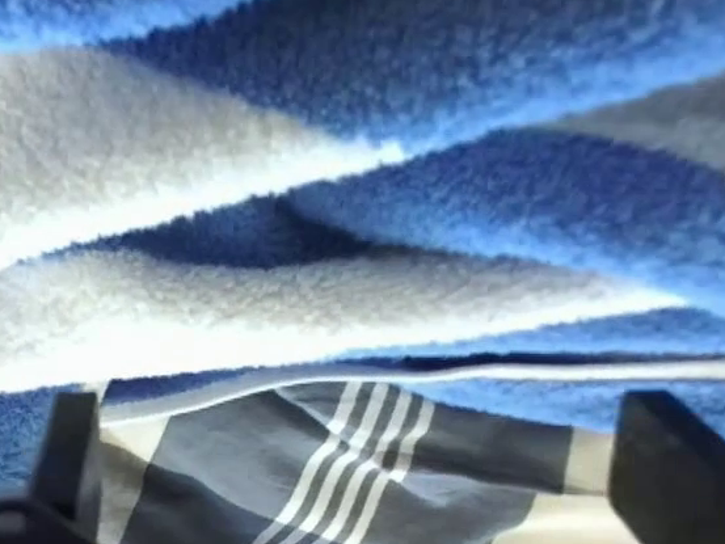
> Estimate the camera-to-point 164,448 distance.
15.0 in
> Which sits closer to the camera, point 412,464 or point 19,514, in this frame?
point 19,514
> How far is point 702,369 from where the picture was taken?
11.6 in
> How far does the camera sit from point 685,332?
10.8 in
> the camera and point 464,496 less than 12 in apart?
no
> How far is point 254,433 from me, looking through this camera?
14.6 in
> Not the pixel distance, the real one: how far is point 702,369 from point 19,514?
9.0 in
